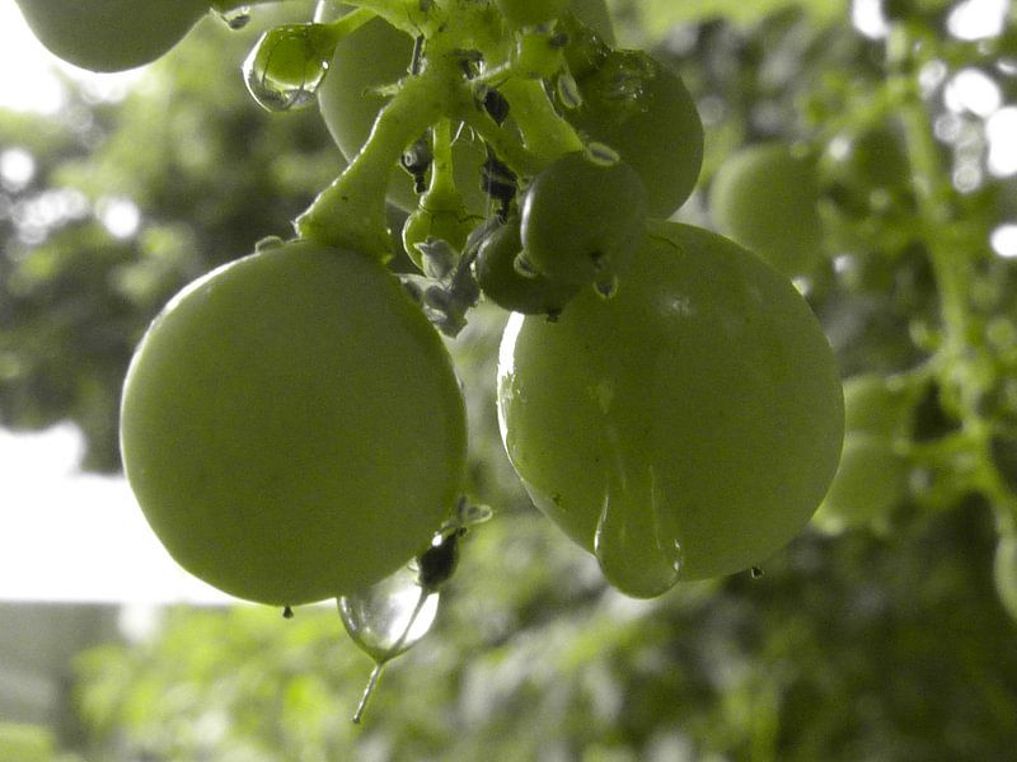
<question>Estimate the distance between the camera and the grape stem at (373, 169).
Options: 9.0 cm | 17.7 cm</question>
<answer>9.0 cm</answer>
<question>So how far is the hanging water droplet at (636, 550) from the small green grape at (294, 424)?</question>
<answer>1.7 cm.</answer>
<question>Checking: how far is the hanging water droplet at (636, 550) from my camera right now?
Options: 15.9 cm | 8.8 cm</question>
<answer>8.8 cm</answer>
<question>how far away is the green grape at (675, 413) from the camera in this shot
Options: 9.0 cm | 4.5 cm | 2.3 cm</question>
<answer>9.0 cm</answer>
